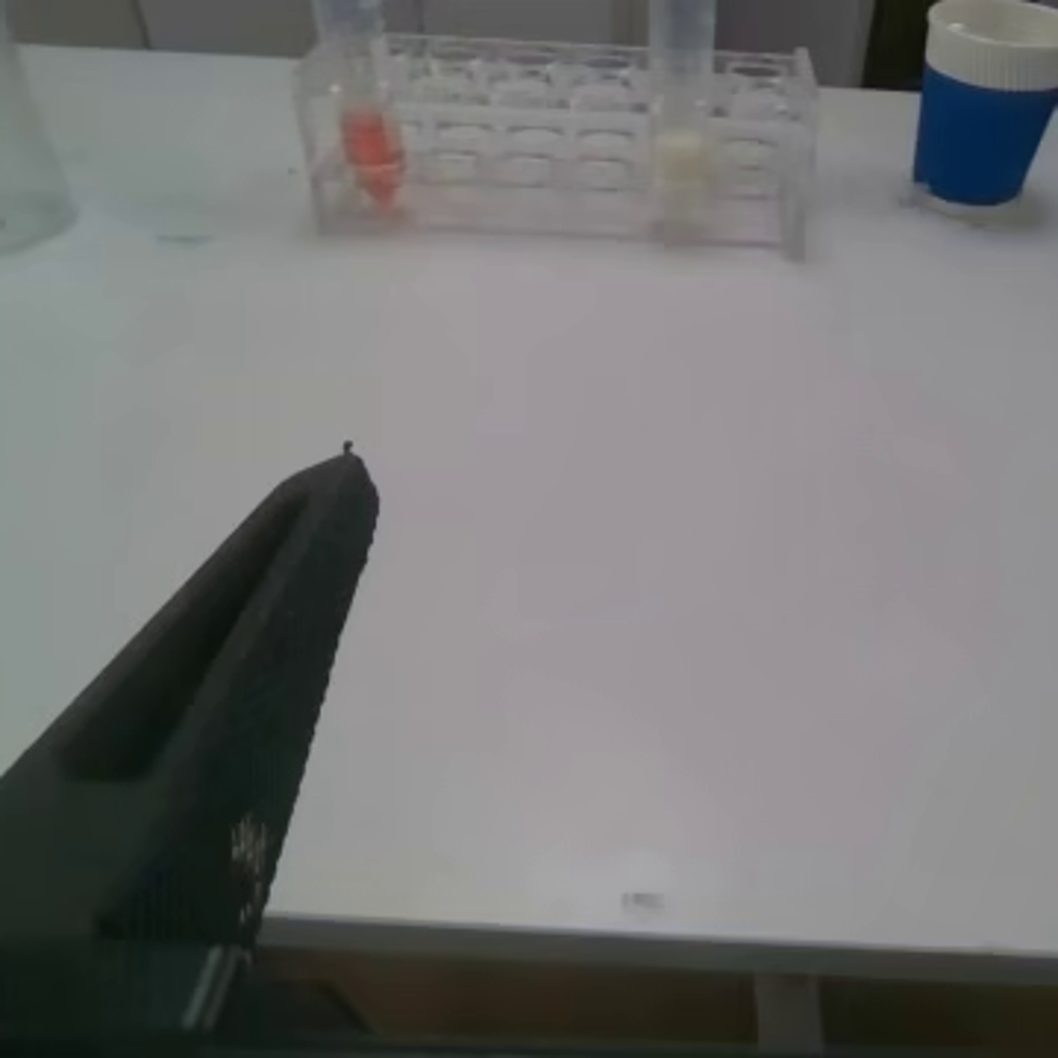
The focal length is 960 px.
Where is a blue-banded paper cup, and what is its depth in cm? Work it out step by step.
Location: (988, 136)
Endpoints: (924, 99), (1049, 112)
Apparent size = √((1049 − 924)² + (112 − 99)²) = 126 px
Real size ≈ 6.1 cm
Depth = focal length × real size / apparent size = 960 × 6.1 / 126 = 46.5 cm
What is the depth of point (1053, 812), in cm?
25.3
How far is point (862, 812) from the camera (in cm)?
25.1
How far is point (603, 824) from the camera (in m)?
0.246
